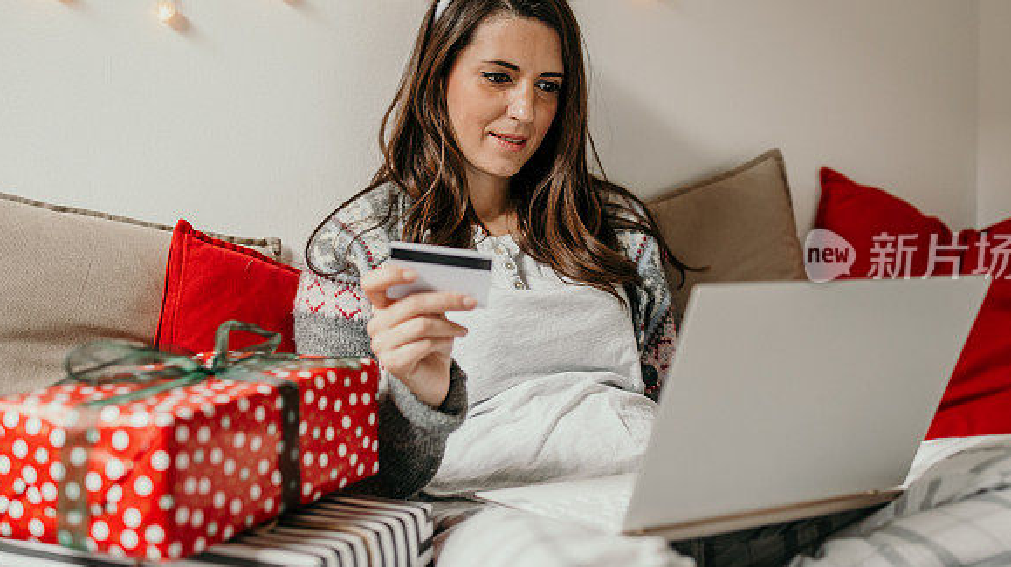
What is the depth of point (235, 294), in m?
1.165
